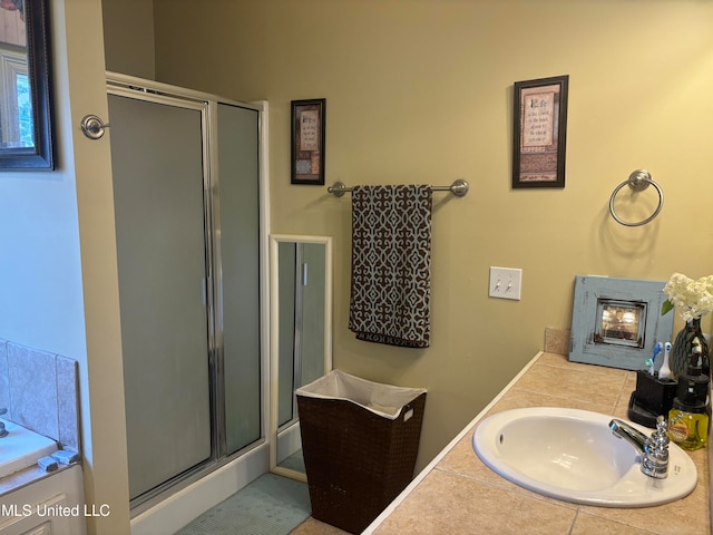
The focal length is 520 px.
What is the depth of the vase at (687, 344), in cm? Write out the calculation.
Endpoints: (700, 317), (676, 377)
True span ≈ 16.5 cm
Span in the image = √((700 − 676)² + (377 − 317)²) = 65 px
Depth = focal length × true span / span in the image = 520 × 16.5 / 65 = 132.0 cm
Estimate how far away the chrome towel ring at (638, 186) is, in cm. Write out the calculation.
Endpoints: (636, 169), (636, 227)
True span ≈ 19.2 cm
Span in the image = 227 − 169 = 58 px
Depth = focal length × true span / span in the image = 520 × 19.2 / 58 = 172.1 cm
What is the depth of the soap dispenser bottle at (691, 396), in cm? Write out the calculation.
Endpoints: (693, 343), (692, 450)
True span ≈ 25.3 cm
Span in the image = √((693 − 692)² + (450 − 343)²) = 107 px
Depth = focal length × true span / span in the image = 520 × 25.3 / 107 = 123.0 cm
